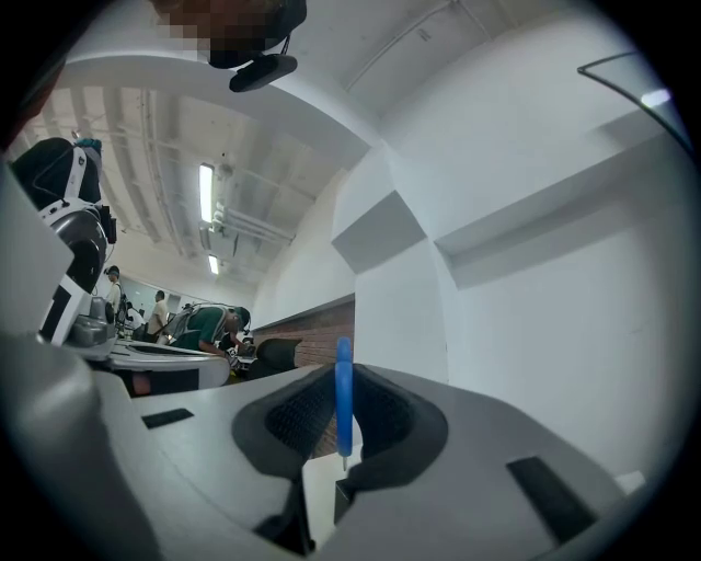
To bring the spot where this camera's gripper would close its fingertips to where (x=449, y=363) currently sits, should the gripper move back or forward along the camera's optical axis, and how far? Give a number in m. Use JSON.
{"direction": "forward", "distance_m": 0.266}

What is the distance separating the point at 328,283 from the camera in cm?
118.9

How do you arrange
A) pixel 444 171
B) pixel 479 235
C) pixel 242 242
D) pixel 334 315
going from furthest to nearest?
pixel 242 242 > pixel 334 315 > pixel 444 171 > pixel 479 235

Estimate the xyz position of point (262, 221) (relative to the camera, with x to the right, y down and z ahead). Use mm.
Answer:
(-1313, -899, 2256)

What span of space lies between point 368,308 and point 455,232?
1.445 ft

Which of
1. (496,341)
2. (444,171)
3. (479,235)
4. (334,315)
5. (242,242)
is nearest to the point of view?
(496,341)

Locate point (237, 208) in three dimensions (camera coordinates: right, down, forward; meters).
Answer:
(-1.969, -1.277, 2.446)

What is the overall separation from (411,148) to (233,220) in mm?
2546

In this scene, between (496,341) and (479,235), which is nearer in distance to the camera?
(496,341)

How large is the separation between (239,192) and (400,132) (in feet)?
8.11

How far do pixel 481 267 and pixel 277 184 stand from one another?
2455mm

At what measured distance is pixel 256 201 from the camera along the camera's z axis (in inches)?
92.15

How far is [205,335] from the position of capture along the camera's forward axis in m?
1.06

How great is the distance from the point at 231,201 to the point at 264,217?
2.100 feet

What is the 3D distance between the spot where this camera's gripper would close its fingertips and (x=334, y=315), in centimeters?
116.7

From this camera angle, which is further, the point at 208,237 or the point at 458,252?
the point at 208,237

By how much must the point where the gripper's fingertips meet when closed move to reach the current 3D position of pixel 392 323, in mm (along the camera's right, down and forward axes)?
(161, 98, 456)

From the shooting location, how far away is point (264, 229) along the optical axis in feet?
7.86

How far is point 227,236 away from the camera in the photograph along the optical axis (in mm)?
2575

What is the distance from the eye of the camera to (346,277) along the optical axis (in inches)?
39.68

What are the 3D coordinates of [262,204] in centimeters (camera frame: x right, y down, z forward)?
(-143.2, -127.1, 240.3)

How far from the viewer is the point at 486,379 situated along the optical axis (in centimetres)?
39.7

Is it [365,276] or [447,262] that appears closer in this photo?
[447,262]

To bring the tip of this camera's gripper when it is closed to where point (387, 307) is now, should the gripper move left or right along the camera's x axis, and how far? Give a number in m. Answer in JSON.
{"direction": "right", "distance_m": 0.150}

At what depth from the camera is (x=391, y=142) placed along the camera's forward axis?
3.161 feet

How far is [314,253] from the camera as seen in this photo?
1582 millimetres

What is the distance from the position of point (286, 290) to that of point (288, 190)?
1.42 m
